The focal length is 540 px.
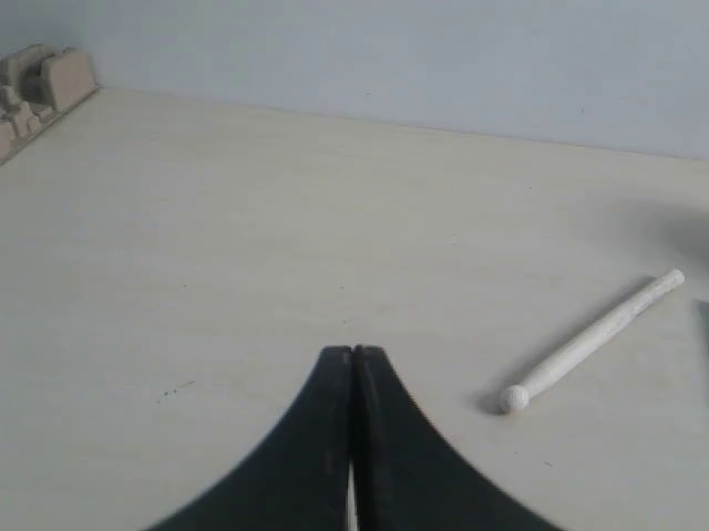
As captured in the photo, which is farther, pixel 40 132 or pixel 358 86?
pixel 358 86

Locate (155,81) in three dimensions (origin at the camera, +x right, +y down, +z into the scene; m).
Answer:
(-0.244, -0.198, 0.680)

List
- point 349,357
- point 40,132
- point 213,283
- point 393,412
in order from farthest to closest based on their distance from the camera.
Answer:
point 40,132 > point 213,283 > point 349,357 > point 393,412

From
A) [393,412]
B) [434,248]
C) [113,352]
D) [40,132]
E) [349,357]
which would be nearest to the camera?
[393,412]

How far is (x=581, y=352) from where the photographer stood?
0.383 m

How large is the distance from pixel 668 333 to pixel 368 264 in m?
0.230

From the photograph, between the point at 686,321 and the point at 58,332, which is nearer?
the point at 58,332

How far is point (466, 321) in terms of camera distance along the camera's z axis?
1.314 ft

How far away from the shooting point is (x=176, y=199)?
0.498 metres

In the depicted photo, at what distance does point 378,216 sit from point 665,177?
0.353 meters

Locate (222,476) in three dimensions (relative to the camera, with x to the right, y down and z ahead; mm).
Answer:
(-68, 123, 288)

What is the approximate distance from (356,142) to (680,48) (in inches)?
14.66

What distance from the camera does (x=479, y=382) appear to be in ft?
1.161

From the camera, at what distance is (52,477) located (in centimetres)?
27.9

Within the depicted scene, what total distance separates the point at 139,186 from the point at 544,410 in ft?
1.293

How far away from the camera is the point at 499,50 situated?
2.054 ft

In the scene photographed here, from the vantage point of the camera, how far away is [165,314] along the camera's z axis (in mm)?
379

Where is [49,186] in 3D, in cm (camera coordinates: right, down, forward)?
(-27.4, -4.9, 49.8)

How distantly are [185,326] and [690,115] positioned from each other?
621 mm

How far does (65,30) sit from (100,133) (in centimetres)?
15.9

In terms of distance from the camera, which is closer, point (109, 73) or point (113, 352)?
point (113, 352)

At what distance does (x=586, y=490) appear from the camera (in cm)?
29.9

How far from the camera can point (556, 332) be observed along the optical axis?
399 mm
